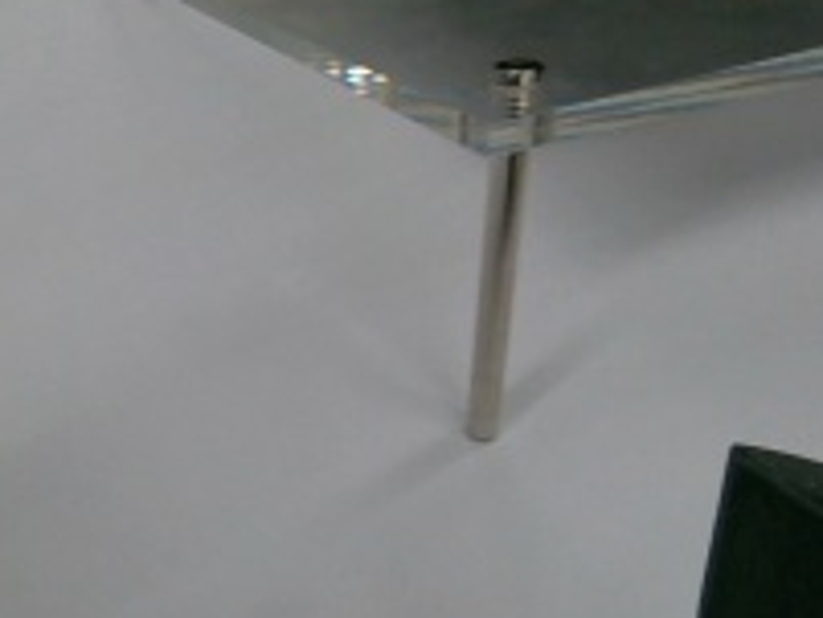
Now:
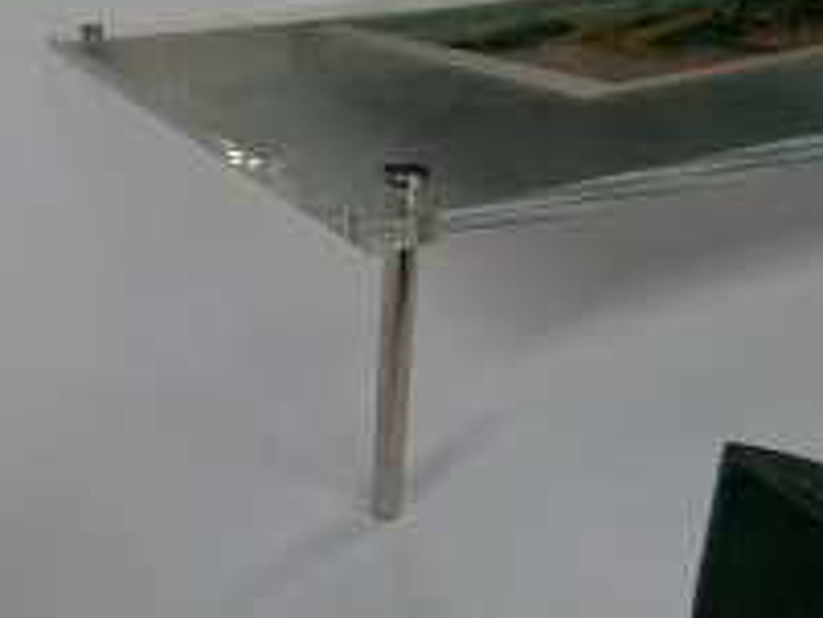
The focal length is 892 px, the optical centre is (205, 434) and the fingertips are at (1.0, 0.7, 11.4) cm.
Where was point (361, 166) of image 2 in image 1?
[466, 65]
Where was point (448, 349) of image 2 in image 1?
[547, 264]
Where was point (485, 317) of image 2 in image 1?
[582, 231]
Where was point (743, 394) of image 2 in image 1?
out of view
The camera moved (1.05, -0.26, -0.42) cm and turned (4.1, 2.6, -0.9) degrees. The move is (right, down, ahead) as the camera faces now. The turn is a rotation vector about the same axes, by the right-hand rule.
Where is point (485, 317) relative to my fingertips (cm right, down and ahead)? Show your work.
Match in image 1: (582, 231)
Lens distortion: small
Corrected for the turn = (582, 231) rotated by (-4.1, -2.6, 0.9) degrees = (533, 306)
Parallax in x = 533 - 485 = 48 px
Pixels from centre = 533 - 205 = 328 px
Depth = (focal length * move right - pixels from centre * move ahead) / parallax = (892 * 1.05 - 328 * (-0.42)) / 48 = (936.6 - (-137.76)) / 48 = 1074.36 / 48 = 22.4 cm
Right of the camera = (x - centre x) * depth / focal length = (485 - 205) * 22.4 / 892 = 7.0 cm
Down from the camera = (y - centre y) * depth / focal length = (317 - 434) * 22.4 / 892 = -2.9 cm
From the fingertips = (right, down, depth) - fingertips = (7.0, -2.9, 22.4) - (1.0, 0.7, 11.4) = (6.0, -3.6, 11.0) cm
Between the fingers? no
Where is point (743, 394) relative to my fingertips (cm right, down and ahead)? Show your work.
Match in image 1: out of view, so can't triangulate
Estimated depth ~ 20.6 cm
Right of the camera = (x - centre x) * depth / focal length = (743 - 205) * 20.6 / 892 = 12.4 cm
Down from the camera = (y - centre y) * depth / focal length = (394 - 434) * 20.6 / 892 = -0.9 cm
From the fingertips = (right, down, depth) - fingertips = (12.4, -0.9, 20.6) - (1.0, 0.7, 11.4) = (11.4, -1.6, 9.2) cm
Between the fingers? no
